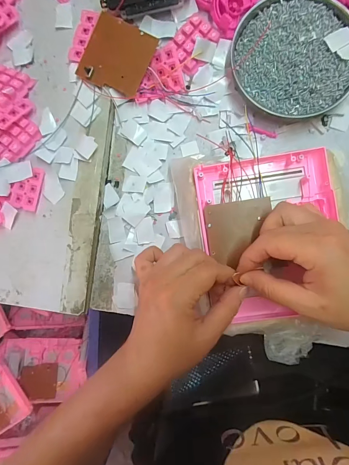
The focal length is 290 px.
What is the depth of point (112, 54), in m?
0.324
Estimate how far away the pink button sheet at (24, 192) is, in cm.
33.9
